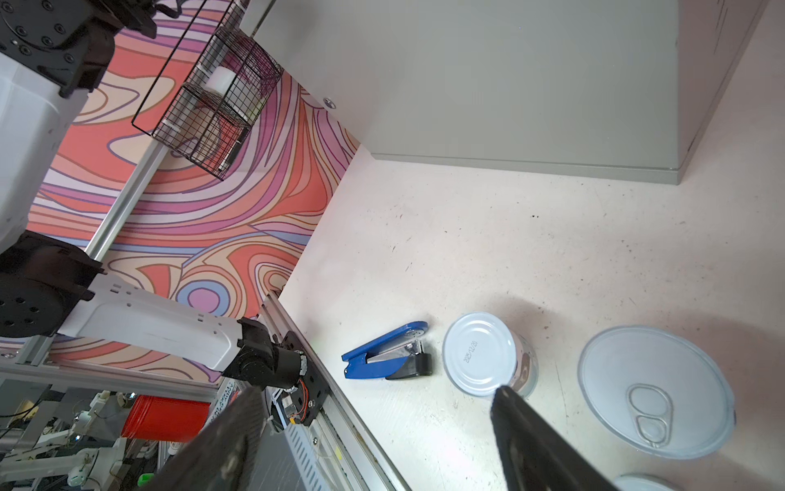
For alignment with the blue stapler at pixel column 393, row 356, is a rightward move of the end effector required? Return a boolean.

true

Figure out whether the white-lidded can at pixel column 489, row 359 lies left or right of the hand.

right

What is the remaining forward travel for the fingers to reach the blue stapler at pixel column 393, row 356? Round it.

approx. 0.21 m

Range to the white-lidded can at pixel column 489, row 359? Round it.

approx. 0.26 m

